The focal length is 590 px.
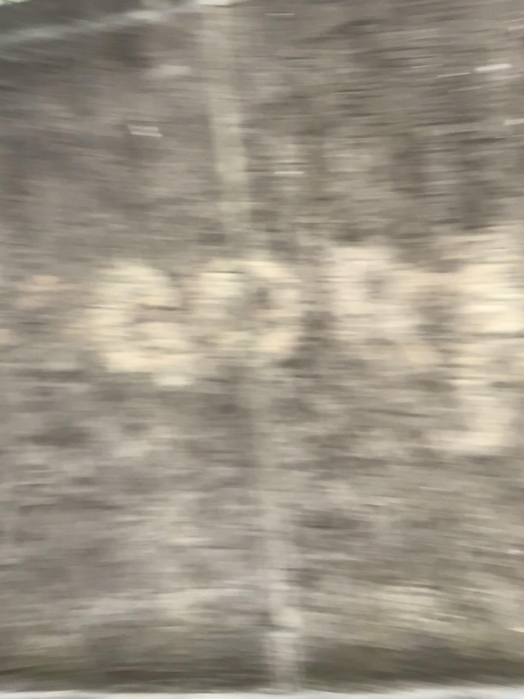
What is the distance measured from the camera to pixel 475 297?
6.42 feet

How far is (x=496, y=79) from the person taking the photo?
1946mm

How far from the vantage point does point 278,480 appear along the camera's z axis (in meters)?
1.98

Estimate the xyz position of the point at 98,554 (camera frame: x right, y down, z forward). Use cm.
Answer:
(-57, 72, 203)

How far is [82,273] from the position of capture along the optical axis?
202 centimetres

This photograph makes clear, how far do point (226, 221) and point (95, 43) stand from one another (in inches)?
29.5

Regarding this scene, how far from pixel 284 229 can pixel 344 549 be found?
110cm

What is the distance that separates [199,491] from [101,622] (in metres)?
0.58

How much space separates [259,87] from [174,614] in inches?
71.4

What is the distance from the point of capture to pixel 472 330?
1.96 meters

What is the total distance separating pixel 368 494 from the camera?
1974mm

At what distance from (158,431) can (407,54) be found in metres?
1.52

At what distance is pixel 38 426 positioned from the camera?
2.04 metres

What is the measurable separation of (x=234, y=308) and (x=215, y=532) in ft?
2.51

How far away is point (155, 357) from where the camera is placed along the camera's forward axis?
2004 millimetres

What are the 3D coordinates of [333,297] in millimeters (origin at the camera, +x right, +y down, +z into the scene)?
(236, -168, 1974)

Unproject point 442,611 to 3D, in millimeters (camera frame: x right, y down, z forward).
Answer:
(602, 887, 1968)

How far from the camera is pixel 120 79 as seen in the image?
78.4 inches
